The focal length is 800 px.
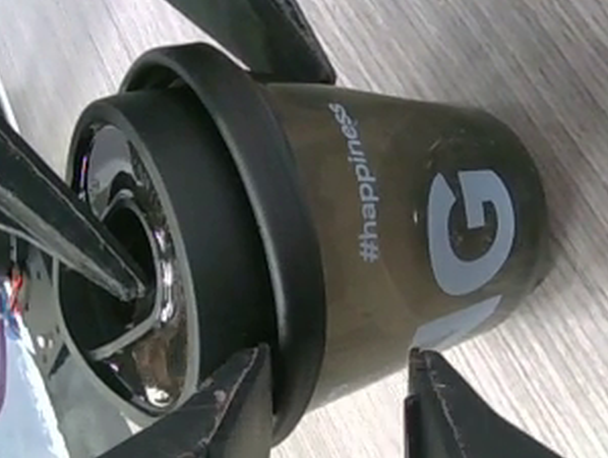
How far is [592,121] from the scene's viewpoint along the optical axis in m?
0.195

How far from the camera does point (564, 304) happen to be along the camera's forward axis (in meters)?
0.207

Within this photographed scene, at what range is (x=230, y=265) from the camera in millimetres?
141

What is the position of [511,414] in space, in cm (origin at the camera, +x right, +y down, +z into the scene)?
(6.0, 5.4, 22.6)

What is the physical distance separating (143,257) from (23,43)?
15.72 inches

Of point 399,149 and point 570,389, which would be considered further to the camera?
point 570,389

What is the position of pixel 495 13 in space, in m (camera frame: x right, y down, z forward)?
(0.052, -0.058, 0.216)

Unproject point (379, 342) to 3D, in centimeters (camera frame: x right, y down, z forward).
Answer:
(1.5, 2.3, 15.9)

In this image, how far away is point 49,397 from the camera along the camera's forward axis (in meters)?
0.560

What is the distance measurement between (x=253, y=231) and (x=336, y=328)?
0.95 inches

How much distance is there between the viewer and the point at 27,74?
0.520m

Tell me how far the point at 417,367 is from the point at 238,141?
1.96 inches

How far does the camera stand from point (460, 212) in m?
0.175

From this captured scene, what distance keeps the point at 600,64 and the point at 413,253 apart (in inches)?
2.90

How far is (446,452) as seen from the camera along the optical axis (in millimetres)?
90

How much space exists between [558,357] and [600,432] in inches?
0.89

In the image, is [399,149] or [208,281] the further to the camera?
[399,149]

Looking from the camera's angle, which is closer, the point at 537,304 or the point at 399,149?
the point at 399,149

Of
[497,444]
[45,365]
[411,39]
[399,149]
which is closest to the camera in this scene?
[497,444]

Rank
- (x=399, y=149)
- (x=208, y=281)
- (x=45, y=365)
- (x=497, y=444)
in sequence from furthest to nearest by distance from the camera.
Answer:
(x=45, y=365)
(x=399, y=149)
(x=208, y=281)
(x=497, y=444)

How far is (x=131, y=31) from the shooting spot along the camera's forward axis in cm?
39.4

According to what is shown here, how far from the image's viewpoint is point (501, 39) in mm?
216

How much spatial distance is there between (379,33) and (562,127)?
0.246 feet
